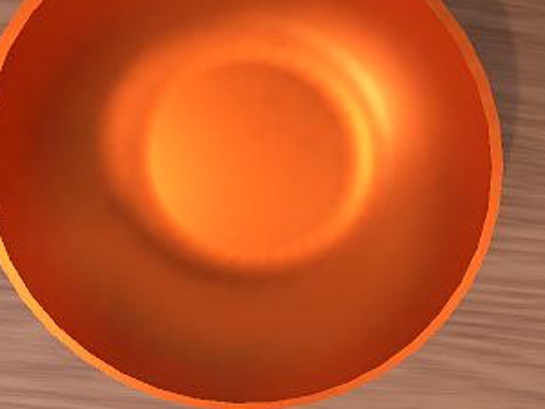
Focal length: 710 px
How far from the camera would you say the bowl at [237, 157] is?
About 224mm.
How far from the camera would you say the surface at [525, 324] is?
About 246mm.
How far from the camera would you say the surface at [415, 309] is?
About 213mm.
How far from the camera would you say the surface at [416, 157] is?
About 213mm.
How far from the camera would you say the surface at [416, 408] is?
About 259mm.
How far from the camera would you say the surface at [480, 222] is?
About 197mm.
